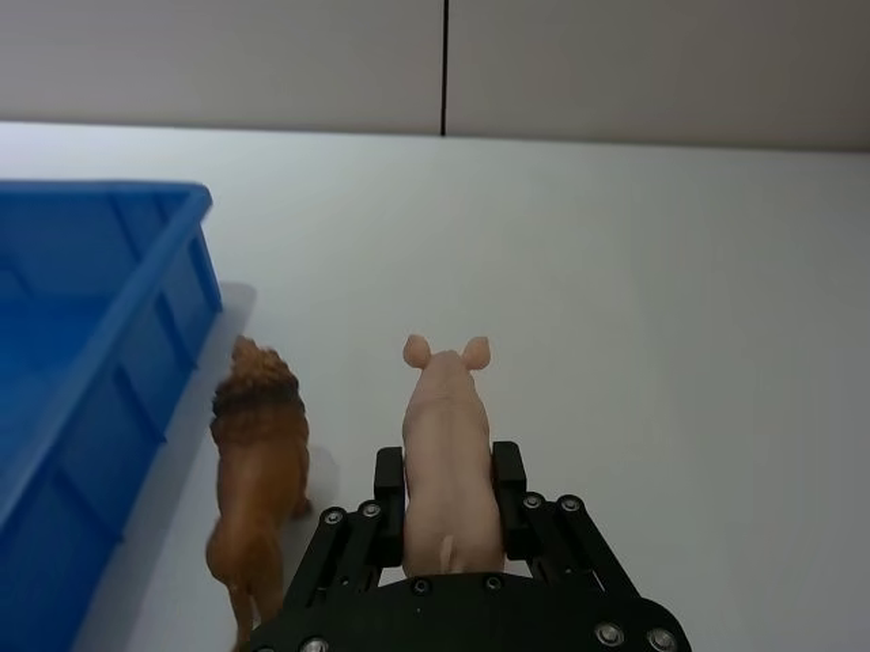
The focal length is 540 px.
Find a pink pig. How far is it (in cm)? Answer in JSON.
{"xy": [447, 394], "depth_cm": 17.3}
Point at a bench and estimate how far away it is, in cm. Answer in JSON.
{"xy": [653, 270], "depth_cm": 35.2}
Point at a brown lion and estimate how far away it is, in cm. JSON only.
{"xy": [258, 448], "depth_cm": 18.2}
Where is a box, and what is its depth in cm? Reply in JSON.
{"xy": [82, 394], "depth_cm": 17.7}
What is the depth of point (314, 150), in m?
0.48
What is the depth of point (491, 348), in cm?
29.7
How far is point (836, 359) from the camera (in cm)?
29.4
